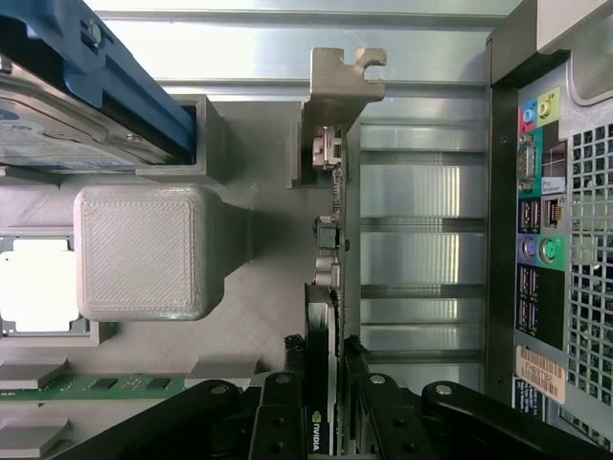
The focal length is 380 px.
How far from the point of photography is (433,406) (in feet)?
0.312

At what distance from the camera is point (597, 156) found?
15.3cm

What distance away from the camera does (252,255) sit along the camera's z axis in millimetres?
217

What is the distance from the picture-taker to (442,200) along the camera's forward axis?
224 millimetres

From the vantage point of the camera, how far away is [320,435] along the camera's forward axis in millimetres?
136

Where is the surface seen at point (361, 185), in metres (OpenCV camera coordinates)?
(0.033, -0.029, 0.223)

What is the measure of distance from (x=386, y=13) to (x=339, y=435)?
0.222 metres

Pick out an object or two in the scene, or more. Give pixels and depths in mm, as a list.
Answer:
- gpu [330, 248]: 148 mm
- raised block [148, 250]: 75 mm

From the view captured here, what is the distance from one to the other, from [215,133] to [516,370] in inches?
8.13

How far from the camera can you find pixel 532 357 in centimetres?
19.3

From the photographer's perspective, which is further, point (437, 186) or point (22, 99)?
point (437, 186)

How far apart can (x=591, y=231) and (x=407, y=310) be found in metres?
0.103

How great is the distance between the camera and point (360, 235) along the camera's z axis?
0.224m

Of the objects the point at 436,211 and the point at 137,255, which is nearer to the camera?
the point at 137,255

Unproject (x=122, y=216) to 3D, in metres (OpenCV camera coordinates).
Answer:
(-0.037, -0.004, 0.075)

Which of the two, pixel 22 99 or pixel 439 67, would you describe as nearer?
pixel 22 99

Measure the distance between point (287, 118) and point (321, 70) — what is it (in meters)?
0.112

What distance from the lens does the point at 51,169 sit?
0.628 feet
